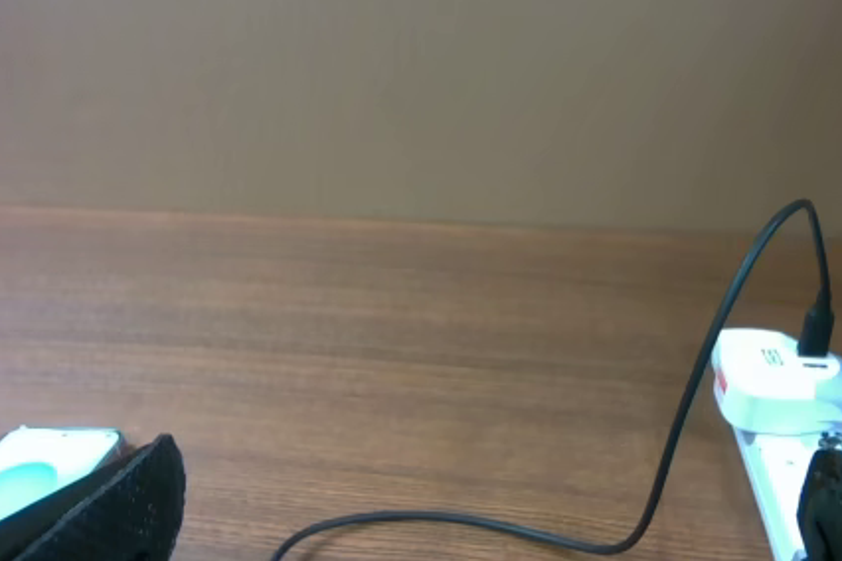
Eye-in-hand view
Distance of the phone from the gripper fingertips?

Approximately 351 mm.

